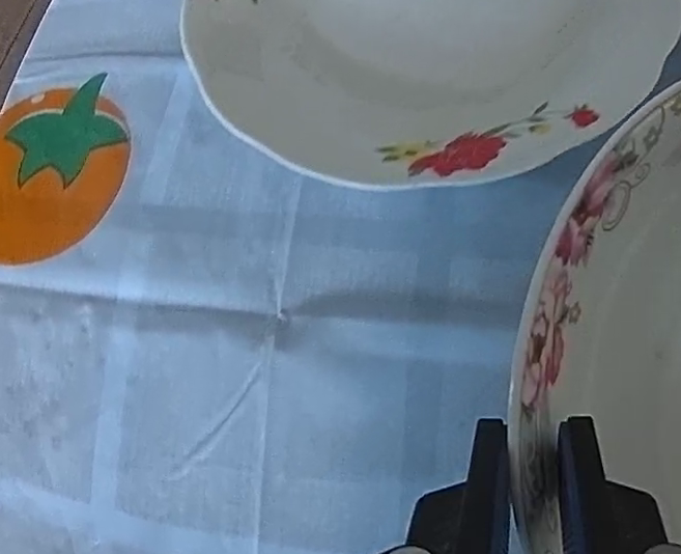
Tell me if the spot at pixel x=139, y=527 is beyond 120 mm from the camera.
yes

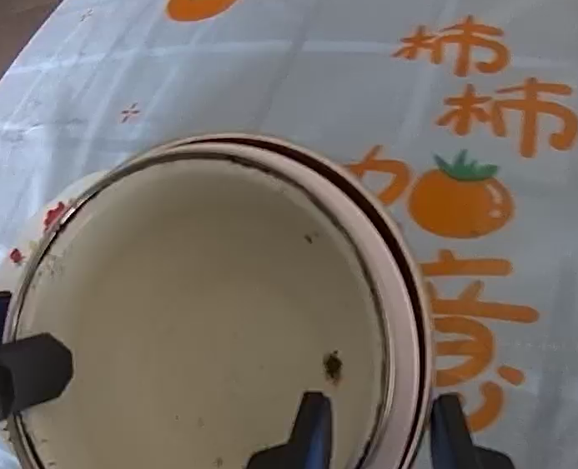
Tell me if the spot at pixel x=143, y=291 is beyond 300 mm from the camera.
no

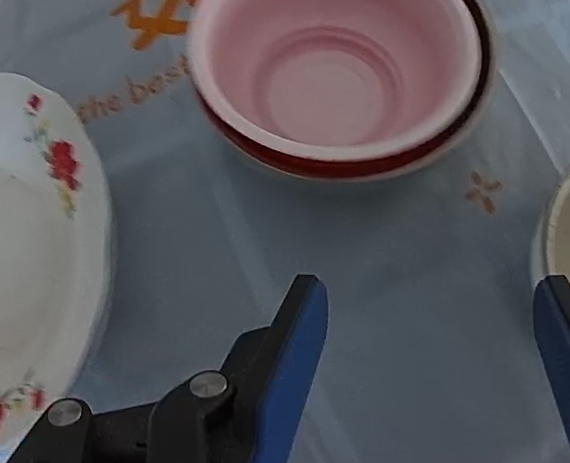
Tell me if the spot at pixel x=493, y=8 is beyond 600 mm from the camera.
no

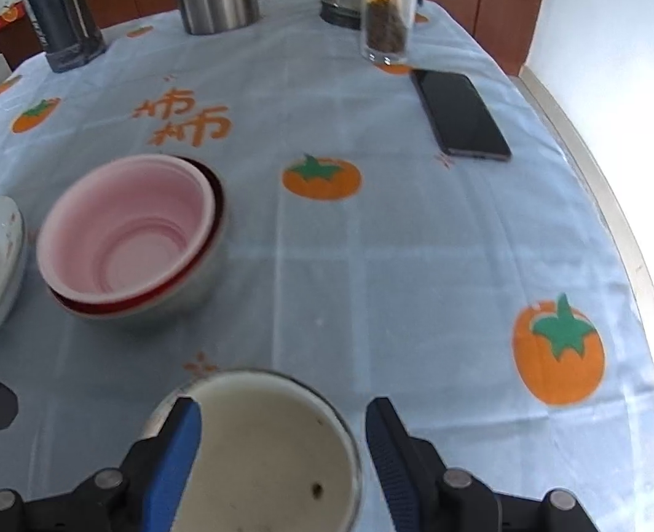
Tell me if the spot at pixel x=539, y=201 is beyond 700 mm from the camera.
no

